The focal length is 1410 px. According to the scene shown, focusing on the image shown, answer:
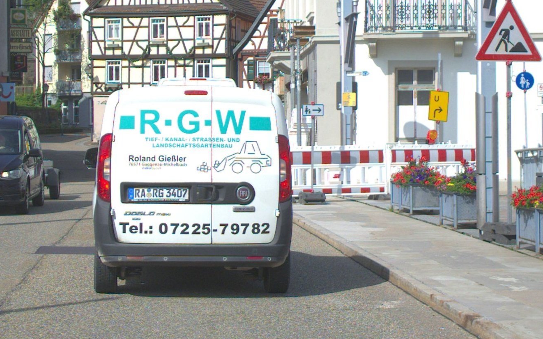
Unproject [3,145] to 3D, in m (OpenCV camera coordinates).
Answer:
(-5.34, -0.48, 27.82)

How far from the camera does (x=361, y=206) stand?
82.9ft

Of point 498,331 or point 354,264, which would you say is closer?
point 498,331

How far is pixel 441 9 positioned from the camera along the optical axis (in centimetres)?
3375

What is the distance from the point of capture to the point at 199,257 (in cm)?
1191

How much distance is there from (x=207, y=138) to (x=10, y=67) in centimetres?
4110

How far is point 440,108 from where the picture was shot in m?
33.8

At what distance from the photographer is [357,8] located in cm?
2959

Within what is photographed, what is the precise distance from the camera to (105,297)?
1216 centimetres

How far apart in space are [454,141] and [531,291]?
21753 mm

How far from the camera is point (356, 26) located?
96.9 feet

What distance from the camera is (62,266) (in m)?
15.0

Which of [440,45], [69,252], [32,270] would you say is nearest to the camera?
[32,270]

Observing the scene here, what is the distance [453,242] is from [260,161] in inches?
218

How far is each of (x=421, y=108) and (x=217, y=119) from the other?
22.3 metres

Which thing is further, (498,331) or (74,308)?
(74,308)

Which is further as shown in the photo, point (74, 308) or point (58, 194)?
point (58, 194)

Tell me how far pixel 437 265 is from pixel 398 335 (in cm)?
413

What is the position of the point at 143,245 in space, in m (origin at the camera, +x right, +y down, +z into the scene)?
(-1.09, 0.64, 11.95)

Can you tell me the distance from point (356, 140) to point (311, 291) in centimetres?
1681

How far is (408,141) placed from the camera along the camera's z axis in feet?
110

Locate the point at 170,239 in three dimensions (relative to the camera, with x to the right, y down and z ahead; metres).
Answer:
(-0.86, 0.59, 11.99)

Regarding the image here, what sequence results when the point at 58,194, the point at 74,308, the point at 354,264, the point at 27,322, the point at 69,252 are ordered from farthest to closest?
the point at 58,194, the point at 69,252, the point at 354,264, the point at 74,308, the point at 27,322
